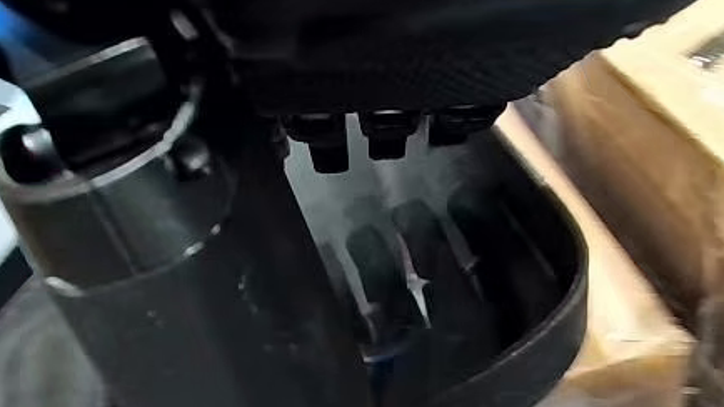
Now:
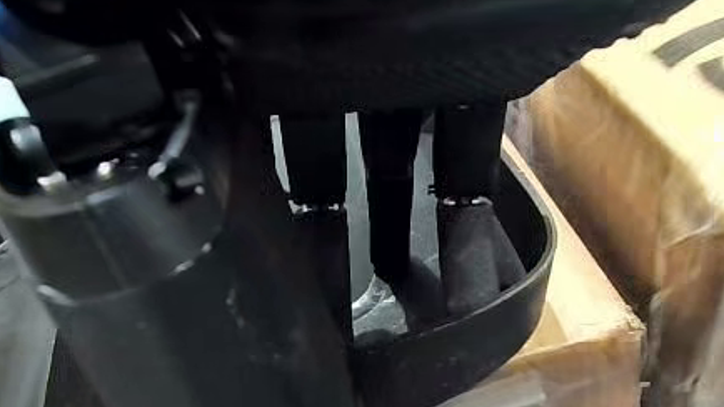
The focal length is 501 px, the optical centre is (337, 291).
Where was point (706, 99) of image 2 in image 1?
out of view
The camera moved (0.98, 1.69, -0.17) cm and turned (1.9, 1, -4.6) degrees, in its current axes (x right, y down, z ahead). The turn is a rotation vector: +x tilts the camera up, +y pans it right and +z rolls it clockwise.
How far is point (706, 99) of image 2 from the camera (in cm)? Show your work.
Same point in image 1: out of view, so can't triangulate
Depth by eye ≈ 16.3 cm
